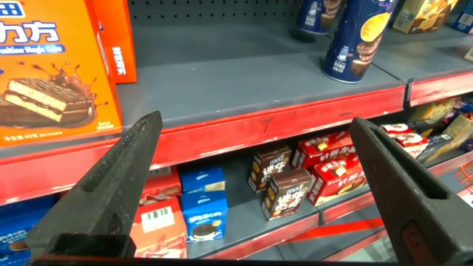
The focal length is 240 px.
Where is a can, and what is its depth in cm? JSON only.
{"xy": [366, 13], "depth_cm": 31.3}
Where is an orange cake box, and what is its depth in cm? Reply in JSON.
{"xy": [60, 103], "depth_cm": 20.2}
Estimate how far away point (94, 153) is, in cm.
23.7
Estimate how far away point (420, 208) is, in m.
0.076
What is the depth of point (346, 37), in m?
0.342
